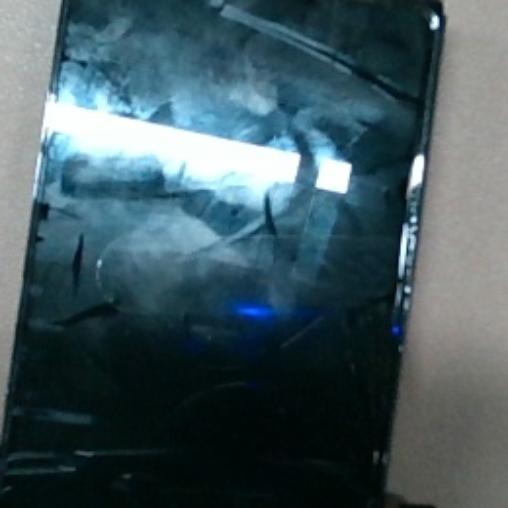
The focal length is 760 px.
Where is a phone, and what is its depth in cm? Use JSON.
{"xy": [215, 362], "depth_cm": 13.9}
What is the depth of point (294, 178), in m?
0.139
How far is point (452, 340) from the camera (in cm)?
14.8
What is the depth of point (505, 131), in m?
0.147
